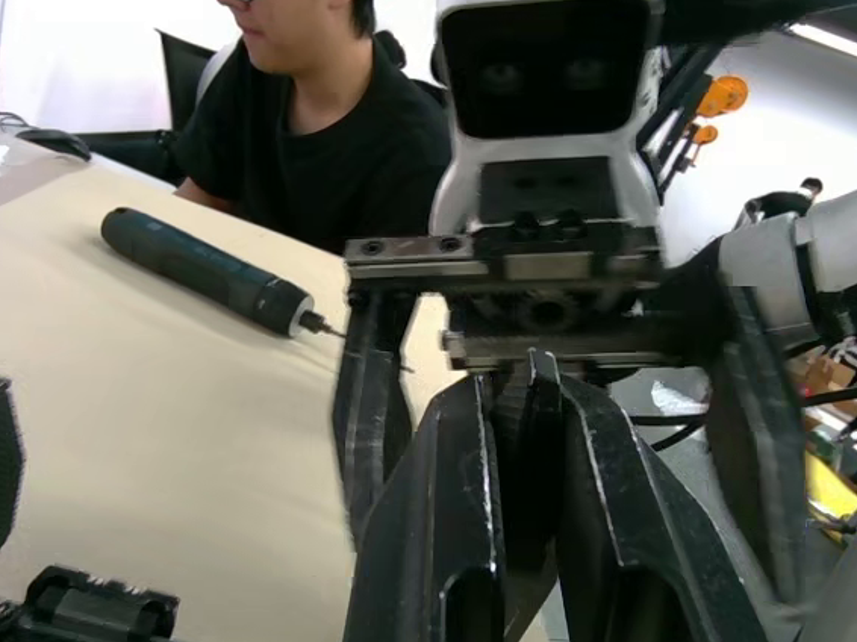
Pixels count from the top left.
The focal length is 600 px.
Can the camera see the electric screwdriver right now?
yes
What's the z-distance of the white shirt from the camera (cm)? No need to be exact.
not in view
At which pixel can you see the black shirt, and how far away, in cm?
(326, 137), 84 centimeters
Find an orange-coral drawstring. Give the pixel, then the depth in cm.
not visible
